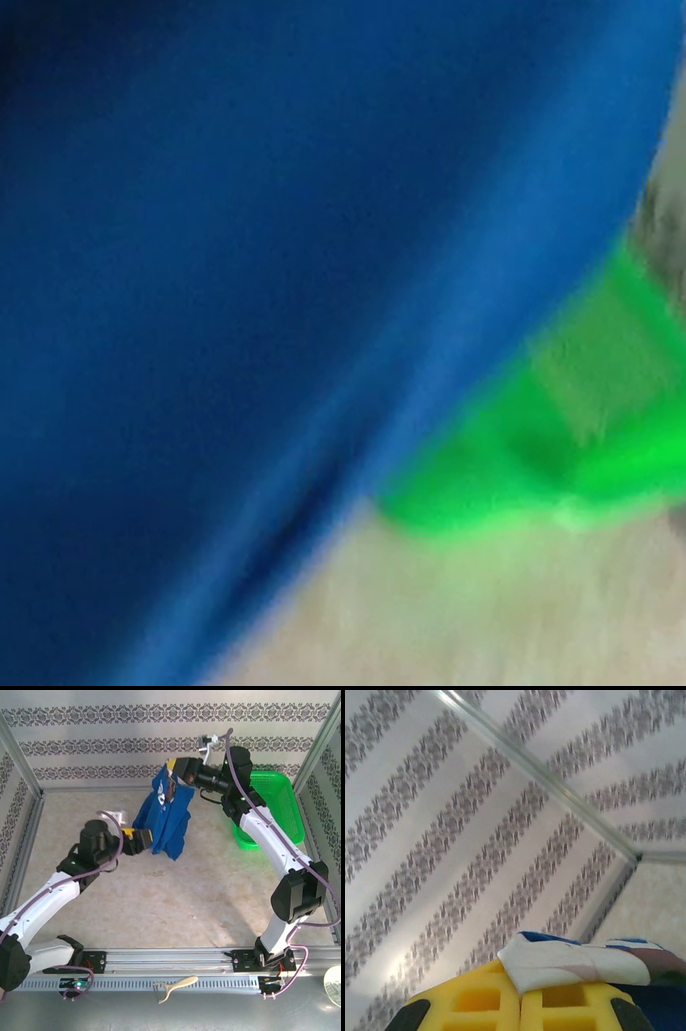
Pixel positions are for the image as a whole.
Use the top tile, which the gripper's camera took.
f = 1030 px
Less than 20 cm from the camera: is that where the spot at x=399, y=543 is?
No
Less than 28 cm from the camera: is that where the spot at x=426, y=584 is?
No
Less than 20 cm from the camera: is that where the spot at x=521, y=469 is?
No
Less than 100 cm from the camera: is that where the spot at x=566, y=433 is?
Yes
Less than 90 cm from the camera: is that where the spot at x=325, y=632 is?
Yes
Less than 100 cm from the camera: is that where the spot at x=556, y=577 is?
Yes
